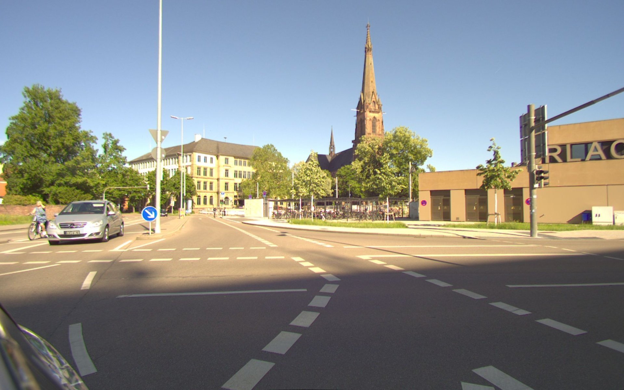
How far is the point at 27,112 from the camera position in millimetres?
53777

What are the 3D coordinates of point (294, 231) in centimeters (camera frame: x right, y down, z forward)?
(-68, 208, 1828)

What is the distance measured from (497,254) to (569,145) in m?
22.2

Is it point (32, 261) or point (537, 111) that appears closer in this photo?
point (32, 261)

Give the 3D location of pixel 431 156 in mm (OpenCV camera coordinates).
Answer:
(28047, -8283, 73331)

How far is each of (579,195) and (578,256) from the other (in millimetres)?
20460

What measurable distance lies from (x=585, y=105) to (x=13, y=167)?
92382 mm

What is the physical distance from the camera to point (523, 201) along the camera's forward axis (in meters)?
26.6

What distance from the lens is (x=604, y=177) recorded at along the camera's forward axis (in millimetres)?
23522

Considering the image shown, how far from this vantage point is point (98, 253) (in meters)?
9.05

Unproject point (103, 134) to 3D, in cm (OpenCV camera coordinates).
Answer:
(-3770, -1064, 5993)

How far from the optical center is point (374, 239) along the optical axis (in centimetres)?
1353

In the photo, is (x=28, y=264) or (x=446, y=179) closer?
(x=28, y=264)

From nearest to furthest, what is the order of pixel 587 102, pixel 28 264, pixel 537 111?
pixel 28 264 → pixel 587 102 → pixel 537 111

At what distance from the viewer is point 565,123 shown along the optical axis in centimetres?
2486

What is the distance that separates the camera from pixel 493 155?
847 inches

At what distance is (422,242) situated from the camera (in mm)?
12051

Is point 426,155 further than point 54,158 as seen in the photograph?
Yes

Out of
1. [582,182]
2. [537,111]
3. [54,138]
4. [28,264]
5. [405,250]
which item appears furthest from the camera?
[54,138]

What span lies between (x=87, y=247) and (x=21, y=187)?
243ft

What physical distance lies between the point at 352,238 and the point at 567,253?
281 inches

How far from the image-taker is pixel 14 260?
810 cm

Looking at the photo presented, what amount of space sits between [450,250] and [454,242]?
2.98 meters
